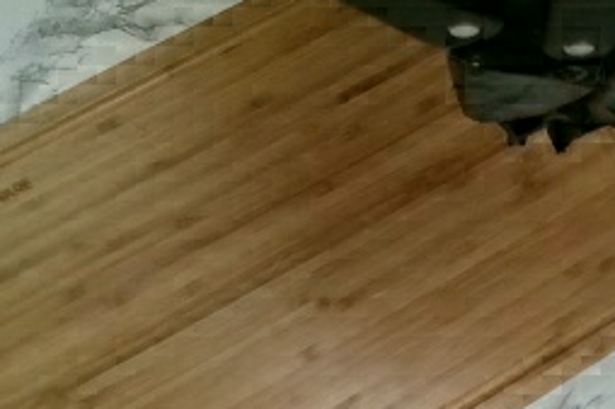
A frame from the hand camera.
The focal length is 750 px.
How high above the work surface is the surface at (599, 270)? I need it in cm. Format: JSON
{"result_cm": 2}

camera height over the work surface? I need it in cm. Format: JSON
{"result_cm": 44}

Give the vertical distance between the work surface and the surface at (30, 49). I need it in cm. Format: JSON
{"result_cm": 0}

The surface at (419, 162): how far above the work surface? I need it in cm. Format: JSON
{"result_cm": 2}

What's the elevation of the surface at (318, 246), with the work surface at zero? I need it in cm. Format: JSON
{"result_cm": 2}

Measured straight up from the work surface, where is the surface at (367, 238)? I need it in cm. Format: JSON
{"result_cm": 2}

